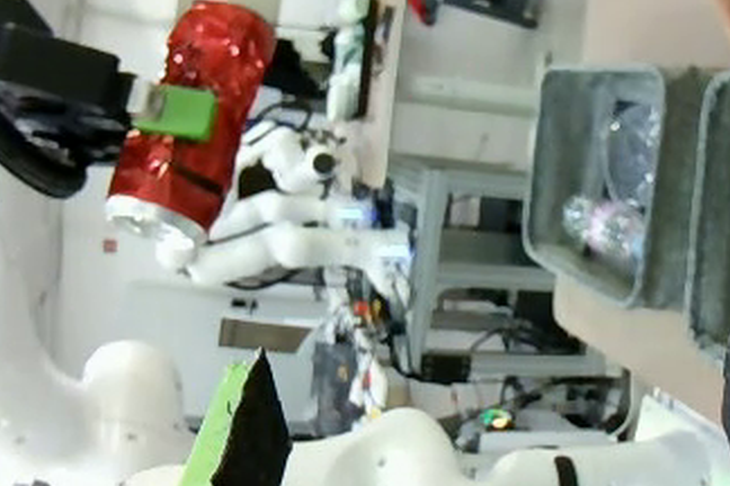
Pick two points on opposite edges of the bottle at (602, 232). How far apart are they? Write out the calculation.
Actual span ≈ 5.7 cm
Edges: (597, 253), (610, 201)
Apparent span = √((610 - 597)² + (253 - 201)²) = 54 px
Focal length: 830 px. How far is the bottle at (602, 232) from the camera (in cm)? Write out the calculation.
Distance = focal length · actual span / apparent span = 830 · 5.7 / 54 = 87.6 cm
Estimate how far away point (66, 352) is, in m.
5.227
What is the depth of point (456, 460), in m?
0.858
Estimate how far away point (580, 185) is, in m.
0.975
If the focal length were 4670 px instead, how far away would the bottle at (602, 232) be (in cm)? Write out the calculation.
Distance = focal length · actual span / apparent span = 4670 · 5.7 / 54 = 492.9 cm
